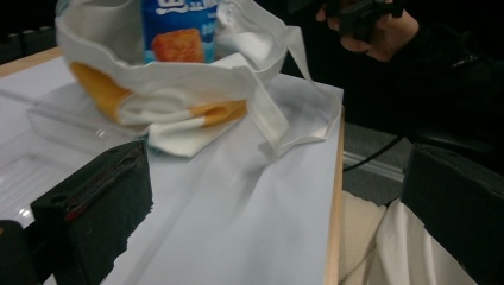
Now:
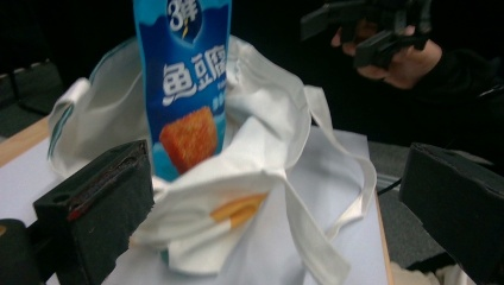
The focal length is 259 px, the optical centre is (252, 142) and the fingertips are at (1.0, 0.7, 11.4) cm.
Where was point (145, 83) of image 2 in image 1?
out of view
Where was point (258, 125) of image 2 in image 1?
[242, 59]
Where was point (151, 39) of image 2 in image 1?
out of view
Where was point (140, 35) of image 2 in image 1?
out of view
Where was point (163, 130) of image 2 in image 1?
[155, 38]
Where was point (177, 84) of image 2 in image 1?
[171, 1]
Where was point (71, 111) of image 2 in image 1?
out of view
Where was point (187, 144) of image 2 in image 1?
[175, 58]
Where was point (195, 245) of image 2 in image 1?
[171, 129]
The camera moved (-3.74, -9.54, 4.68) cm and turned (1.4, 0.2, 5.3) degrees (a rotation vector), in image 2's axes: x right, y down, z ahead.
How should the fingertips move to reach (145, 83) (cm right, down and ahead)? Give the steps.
In image 1: out of view, so can't triangulate
Depth by eye: about 22.7 cm
Right of the camera = (x - centre x) * depth / focal length = (145 - 252) * 22.7 / 259 = -9.4 cm
Down from the camera = (y - centre y) * depth / focal length = (83 - 142) * 22.7 / 259 = -5.2 cm
Offset = (right, down, depth) - fingertips = (-9.4, -5.2, 22.7) - (1.0, 0.7, 11.4) = (-10.4, -5.9, 11.3) cm
Would closing now pinch that exact spot? no
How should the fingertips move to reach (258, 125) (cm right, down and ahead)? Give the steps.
In image 1: (242, 59)
Lens distortion: small
With the camera's turn undone = (242, 59) rotated by (-1.4, -0.2, -5.3) degrees = (234, 67)
Shift in y = 67 - 125 = -58 px
Pixels from centre = 67 - 142 = -75 px
Depth = (focal length * move down - pixels from centre * move ahead) / shift = (259 * (-9.54) - (-75) * 4.68) / (-58) = (-2470.86 - (-351)) / (-58) = -2119.86 / (-58) = 36.5 cm
Right of the camera = (x - centre x) * depth / focal length = (258 - 252) * 36.5 / 259 = 0.8 cm
Down from the camera = (y - centre y) * depth / focal length = (125 - 142) * 36.5 / 259 = -2.4 cm
Offset = (right, down, depth) - fingertips = (0.8, -2.4, 36.5) - (1.0, 0.7, 11.4) = (-0.2, -3.1, 25.1) cm
Would closing now pinch that exact spot? no
